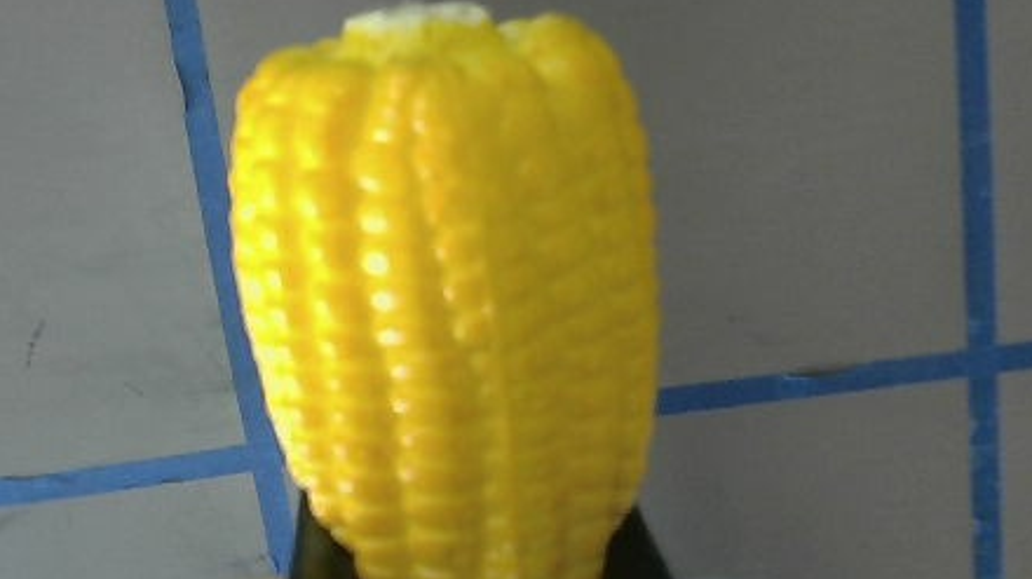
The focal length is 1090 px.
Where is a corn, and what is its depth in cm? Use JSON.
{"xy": [444, 216], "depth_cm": 10.7}
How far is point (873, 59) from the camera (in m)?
0.338
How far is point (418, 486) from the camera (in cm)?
11.4
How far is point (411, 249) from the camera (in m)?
0.108
